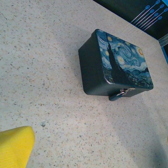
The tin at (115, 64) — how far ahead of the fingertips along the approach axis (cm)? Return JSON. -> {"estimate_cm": 20.4}
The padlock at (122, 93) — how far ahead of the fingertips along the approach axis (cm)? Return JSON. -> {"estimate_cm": 21.1}
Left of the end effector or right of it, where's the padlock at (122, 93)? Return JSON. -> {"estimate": "right"}
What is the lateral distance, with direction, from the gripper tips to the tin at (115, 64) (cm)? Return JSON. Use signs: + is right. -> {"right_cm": 3.1}
